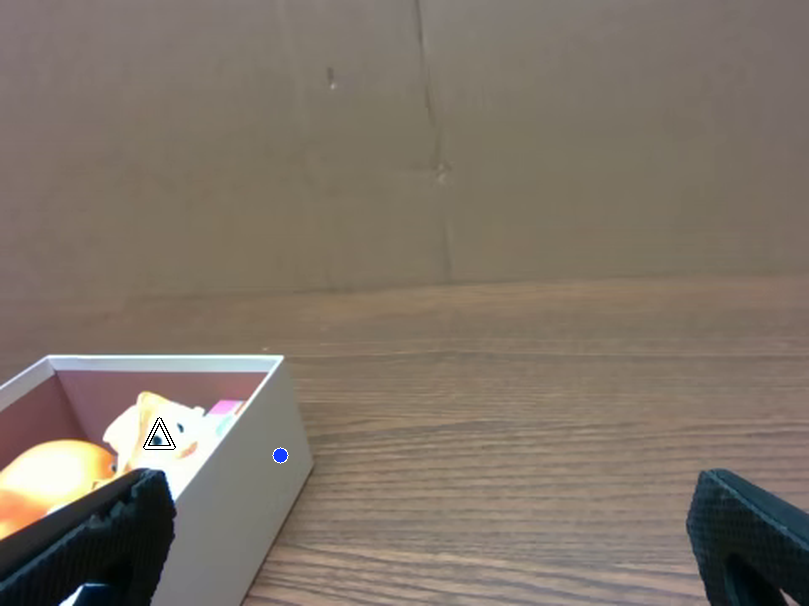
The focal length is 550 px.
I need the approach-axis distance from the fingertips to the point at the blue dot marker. approx. 195 millimeters
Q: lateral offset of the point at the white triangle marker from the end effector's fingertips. 147 millimeters left
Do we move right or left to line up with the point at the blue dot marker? left
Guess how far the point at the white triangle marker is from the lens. approx. 300 millimeters
